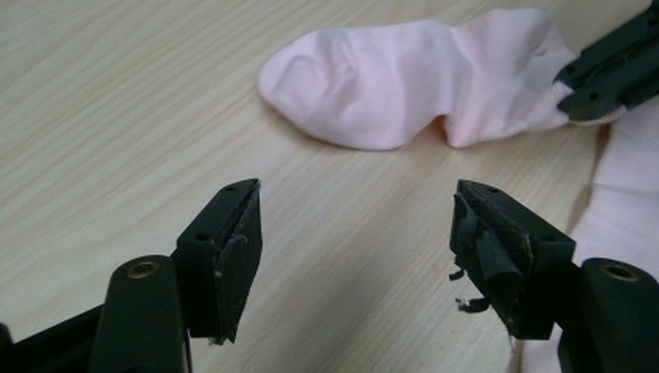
Query: Tell me how far into the scene point 33,258 sits, measured from the camera.
Result: 133 mm
Query: Judging by depth only, is point 529,227 nearer to the viewer than point 592,174? Reply YES or NO.
Result: YES
Query: Does point 154,174 or point 207,297 sit farther from the camera?
Result: point 154,174
Query: How far away does point 569,67 sit from the point where this was shot?
Result: 139 mm
Query: What's the 3D distance point 538,146 to point 569,67?
Result: 40 mm
Query: depth of point 538,146
Result: 164 mm
Query: Estimate, in the real 3D scene, the distance from point 154,174 to point 592,174.
Result: 204 mm
